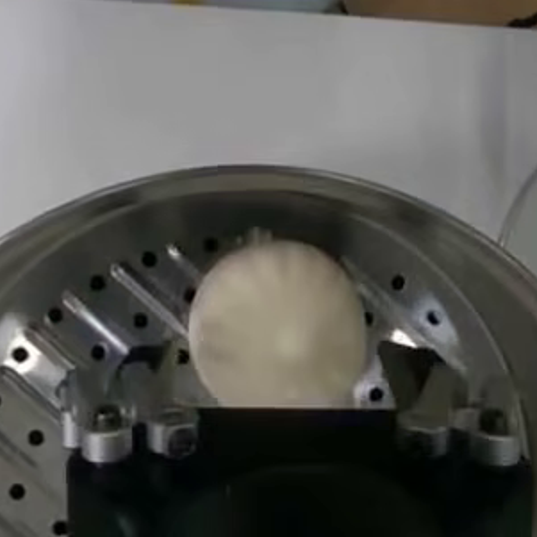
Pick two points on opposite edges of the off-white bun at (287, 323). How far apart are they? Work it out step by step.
Real size ≈ 7.1 cm
Endpoints: (190, 323), (363, 323)
Size in pixels = 363 − 190 = 173 px
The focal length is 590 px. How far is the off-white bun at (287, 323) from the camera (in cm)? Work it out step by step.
Distance from the camera = focal length × real size / size in pixels = 590 × 7.1 / 173 = 24.2 cm
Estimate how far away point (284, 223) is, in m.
0.264
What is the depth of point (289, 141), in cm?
42.5
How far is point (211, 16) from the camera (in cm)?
41.7
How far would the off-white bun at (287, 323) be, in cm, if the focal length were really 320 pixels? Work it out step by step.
Distance from the camera = focal length × real size / size in pixels = 320 × 7.1 / 173 = 13.1 cm
